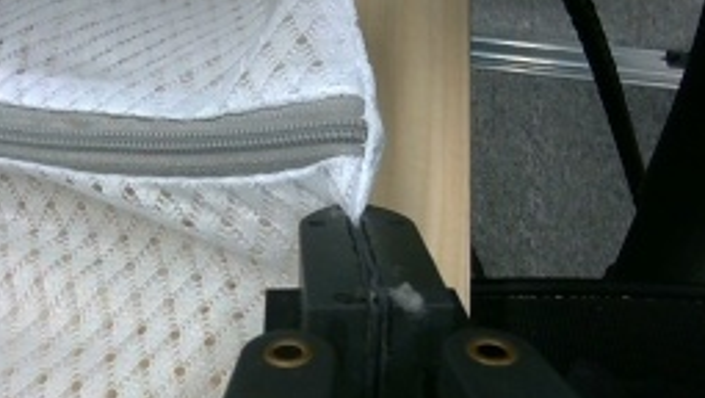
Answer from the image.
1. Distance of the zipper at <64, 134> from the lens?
about 5.9 in
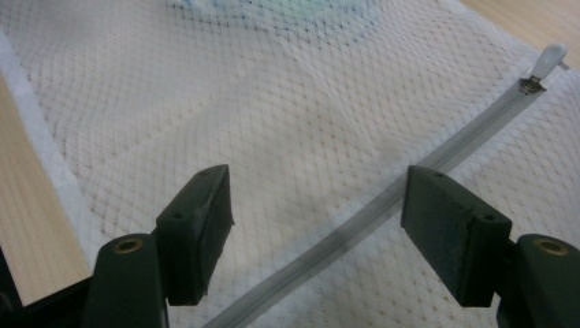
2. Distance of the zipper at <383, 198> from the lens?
about 6.2 in
